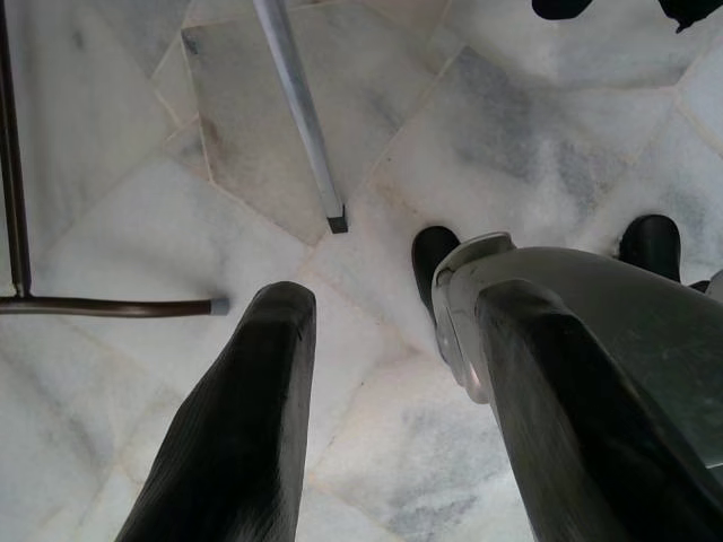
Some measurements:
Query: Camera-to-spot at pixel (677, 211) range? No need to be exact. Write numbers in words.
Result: Fifty-nine centimetres.
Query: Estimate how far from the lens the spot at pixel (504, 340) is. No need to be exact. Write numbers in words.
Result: Nine centimetres.
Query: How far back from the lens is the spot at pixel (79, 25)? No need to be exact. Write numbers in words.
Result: Sixty-two centimetres.
